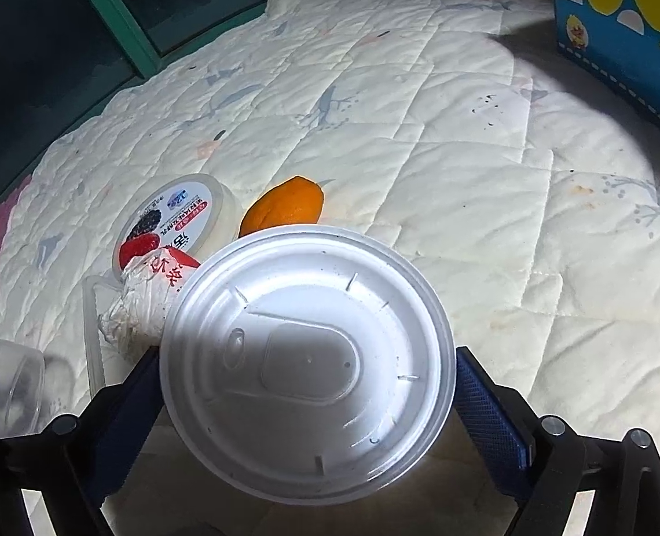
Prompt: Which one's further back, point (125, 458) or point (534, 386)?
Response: point (534, 386)

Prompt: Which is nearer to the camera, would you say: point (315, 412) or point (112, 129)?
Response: point (315, 412)

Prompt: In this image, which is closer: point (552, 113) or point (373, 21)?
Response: point (552, 113)

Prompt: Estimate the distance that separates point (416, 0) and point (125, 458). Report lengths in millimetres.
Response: 459

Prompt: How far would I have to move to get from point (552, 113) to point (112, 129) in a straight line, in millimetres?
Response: 504

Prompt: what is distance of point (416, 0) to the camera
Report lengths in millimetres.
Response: 317

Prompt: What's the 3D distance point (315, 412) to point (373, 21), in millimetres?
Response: 374

